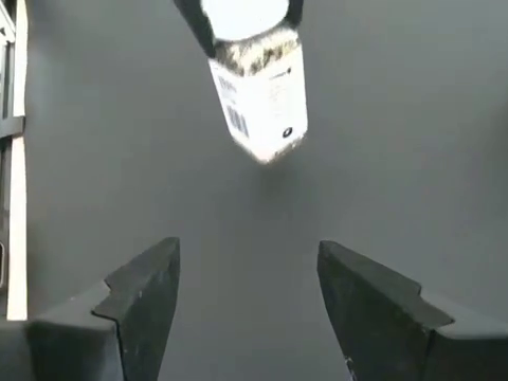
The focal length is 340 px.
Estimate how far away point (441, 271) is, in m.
0.23
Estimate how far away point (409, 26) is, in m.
0.31
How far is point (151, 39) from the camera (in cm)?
38.3
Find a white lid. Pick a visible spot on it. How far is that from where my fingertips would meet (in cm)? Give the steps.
Where the fingertips would meet: pixel (252, 251), depth ≈ 10.9 cm
White lid: pixel (240, 17), depth ≈ 16.1 cm
Ahead = object depth - fingertip depth = 16.1 - 10.9 = 5.2 cm
Right of the fingertips ≈ 0.0 cm
Down from the fingertips ≈ -10.1 cm
Total distance = sqrt(ahead^2 + right^2 + down^2) = sqrt(5.2^2 + 0.0^2 + (-10.1)^2) = 11.4 cm
